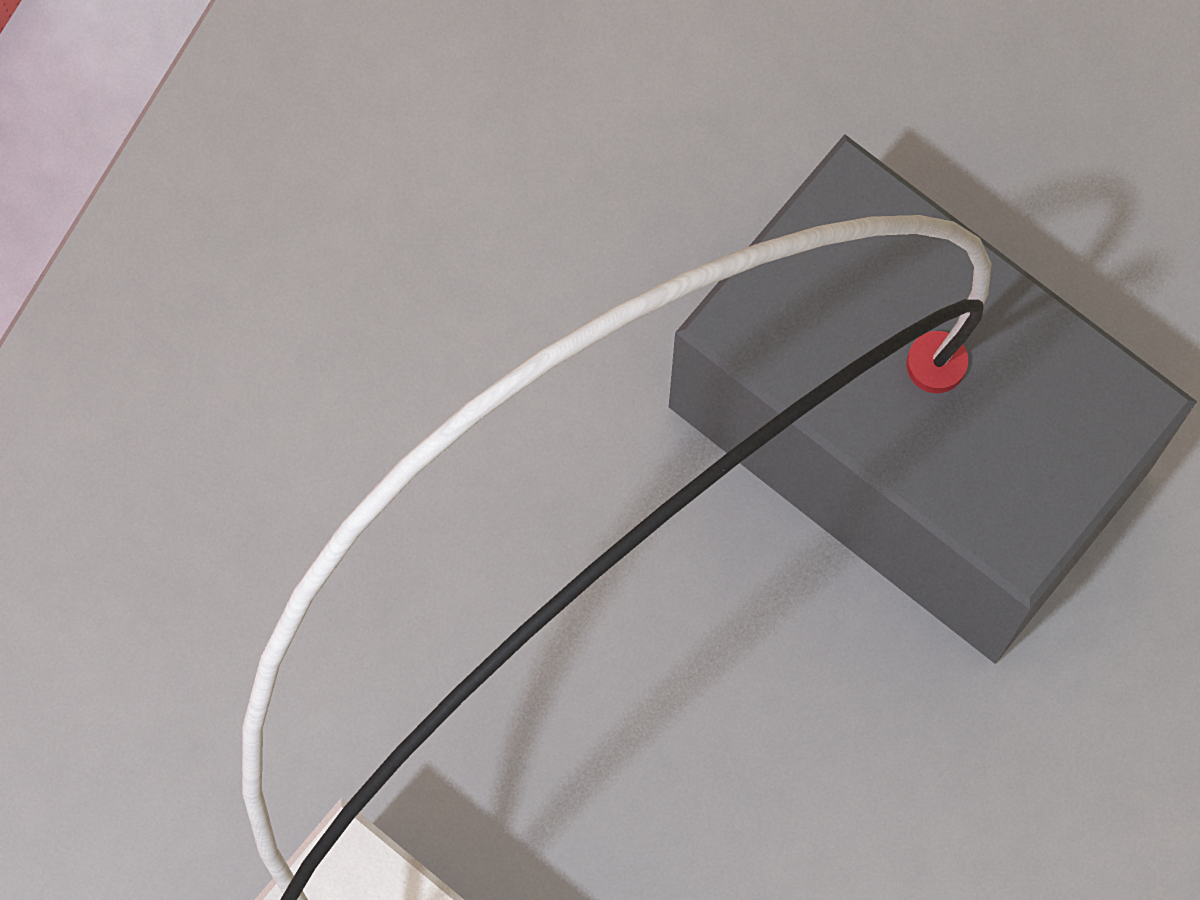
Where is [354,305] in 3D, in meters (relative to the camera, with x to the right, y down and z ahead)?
(-0.073, -0.043, 0.932)

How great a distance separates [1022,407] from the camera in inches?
33.19

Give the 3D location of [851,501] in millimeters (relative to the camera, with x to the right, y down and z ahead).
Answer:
(70, 14, 866)

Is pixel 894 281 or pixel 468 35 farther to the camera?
pixel 468 35

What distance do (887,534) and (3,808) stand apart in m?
0.264

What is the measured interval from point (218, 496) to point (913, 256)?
0.218 metres

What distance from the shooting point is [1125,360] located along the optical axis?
0.846 m

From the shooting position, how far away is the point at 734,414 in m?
0.877

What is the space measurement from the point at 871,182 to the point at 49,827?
0.296 m

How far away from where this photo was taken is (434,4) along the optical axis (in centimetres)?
95.7

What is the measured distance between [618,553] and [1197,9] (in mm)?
427

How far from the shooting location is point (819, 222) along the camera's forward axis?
85.7 cm

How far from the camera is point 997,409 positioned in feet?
2.765

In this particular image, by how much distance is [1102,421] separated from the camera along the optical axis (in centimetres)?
84.2

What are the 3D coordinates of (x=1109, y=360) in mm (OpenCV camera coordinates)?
(138, -24, 846)

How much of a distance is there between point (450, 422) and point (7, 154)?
3.953 feet

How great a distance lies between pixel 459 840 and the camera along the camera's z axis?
0.890m

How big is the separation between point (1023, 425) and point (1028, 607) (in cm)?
5.0

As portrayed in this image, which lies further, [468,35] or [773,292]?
[468,35]

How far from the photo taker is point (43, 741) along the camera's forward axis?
0.897 metres
